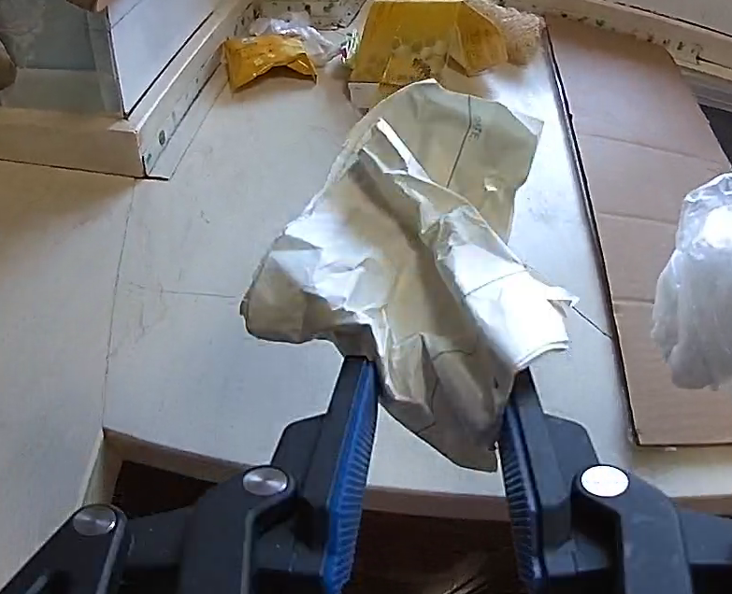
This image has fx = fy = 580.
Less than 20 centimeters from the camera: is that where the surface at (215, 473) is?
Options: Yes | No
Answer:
No
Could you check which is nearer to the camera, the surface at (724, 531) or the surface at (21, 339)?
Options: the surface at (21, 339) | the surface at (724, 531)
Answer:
the surface at (724, 531)
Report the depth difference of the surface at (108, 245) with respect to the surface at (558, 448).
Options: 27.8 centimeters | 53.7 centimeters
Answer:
27.8 centimeters
